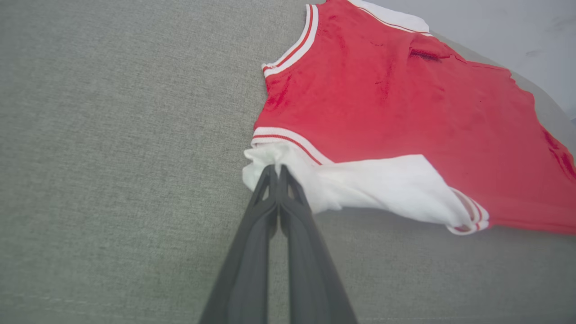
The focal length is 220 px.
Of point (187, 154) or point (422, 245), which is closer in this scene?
point (187, 154)

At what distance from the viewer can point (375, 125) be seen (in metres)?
0.21

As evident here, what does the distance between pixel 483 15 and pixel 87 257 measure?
2.902ft

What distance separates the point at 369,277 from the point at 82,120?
0.758 feet

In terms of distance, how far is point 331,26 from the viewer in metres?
0.27

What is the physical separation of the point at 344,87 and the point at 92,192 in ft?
0.73

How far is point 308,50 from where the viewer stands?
0.23 metres

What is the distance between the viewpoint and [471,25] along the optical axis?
1.910ft

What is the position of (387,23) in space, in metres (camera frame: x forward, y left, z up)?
(0.320, -0.149, 0.193)

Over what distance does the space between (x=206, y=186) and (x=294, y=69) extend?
0.14 m

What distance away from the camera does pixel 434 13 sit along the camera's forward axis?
0.57 m

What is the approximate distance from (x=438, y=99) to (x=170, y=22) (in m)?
0.31

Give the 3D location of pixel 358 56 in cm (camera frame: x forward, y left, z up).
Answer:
(25.7, -8.5, 11.5)

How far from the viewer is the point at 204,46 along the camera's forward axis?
0.657 feet

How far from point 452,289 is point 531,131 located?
294 millimetres

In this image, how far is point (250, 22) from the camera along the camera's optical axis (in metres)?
0.24

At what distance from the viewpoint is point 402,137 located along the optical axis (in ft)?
0.73

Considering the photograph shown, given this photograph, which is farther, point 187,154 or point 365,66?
point 365,66

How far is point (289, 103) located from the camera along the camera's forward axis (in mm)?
194

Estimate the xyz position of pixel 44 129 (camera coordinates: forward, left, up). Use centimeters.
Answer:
(13.7, 15.9, 1.6)

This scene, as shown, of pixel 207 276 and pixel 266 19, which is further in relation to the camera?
pixel 266 19

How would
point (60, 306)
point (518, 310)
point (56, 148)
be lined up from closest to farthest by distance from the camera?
point (60, 306) → point (56, 148) → point (518, 310)

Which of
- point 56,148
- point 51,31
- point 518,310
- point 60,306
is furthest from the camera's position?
point 518,310
